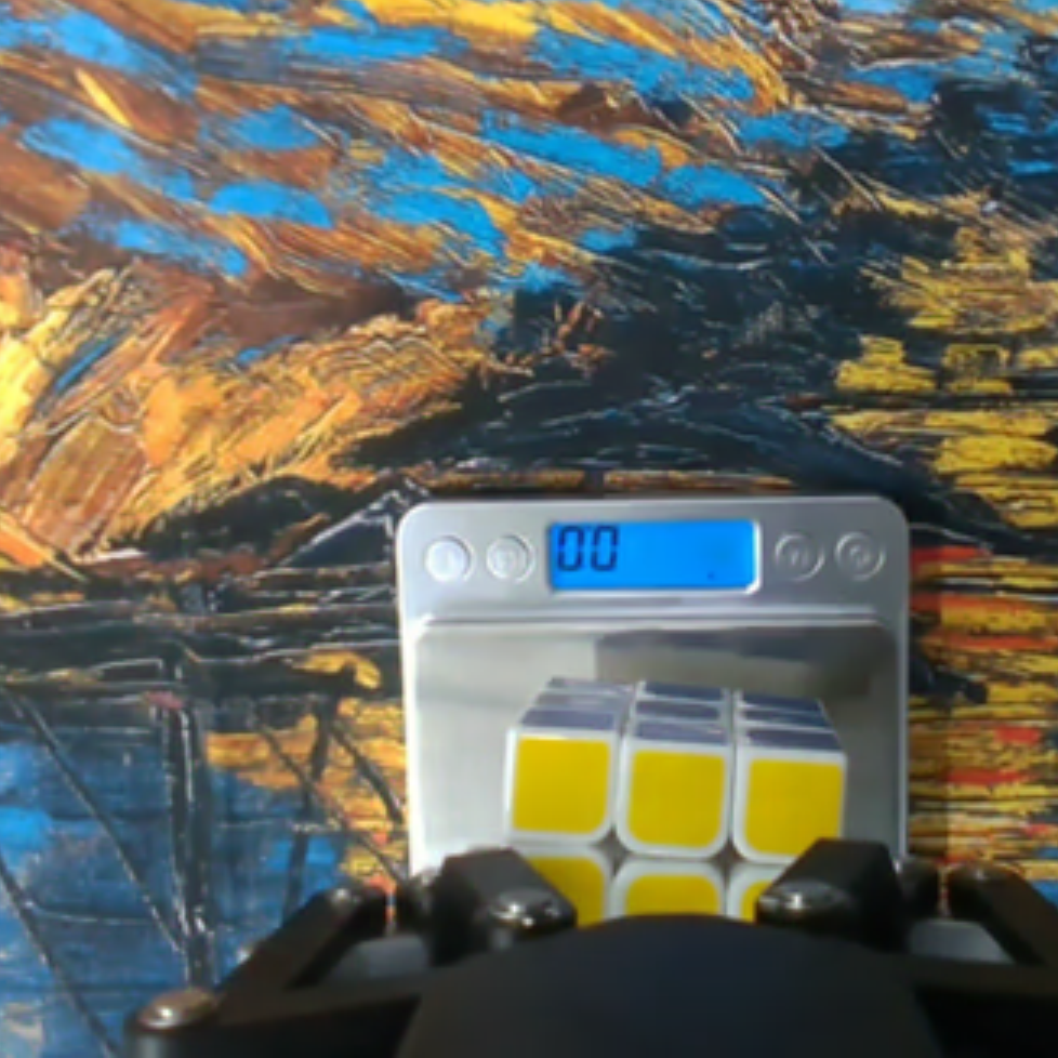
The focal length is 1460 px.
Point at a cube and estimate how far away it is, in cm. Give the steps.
Position in the image: (799, 803)
Endpoints: (735, 793), (845, 793)
Apparent size = 845 − 735 = 110 px
Physical size ≈ 1.5 cm
Depth = focal length × physical size ÷ apparent size = 1460 × 1.5 ÷ 110 = 19.9 cm
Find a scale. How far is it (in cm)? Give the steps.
Position in the image: (735, 592)
Endpoints: (405, 686), (904, 666)
Apparent size = √((904 − 405)² + (686 − 666)²) = 499 px
Physical size ≈ 10.3 cm
Depth = focal length × physical size ÷ apparent size = 1460 × 10.3 ÷ 499 = 30.1 cm
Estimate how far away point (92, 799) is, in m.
0.32
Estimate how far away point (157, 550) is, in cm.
31.2
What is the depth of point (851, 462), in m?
0.31
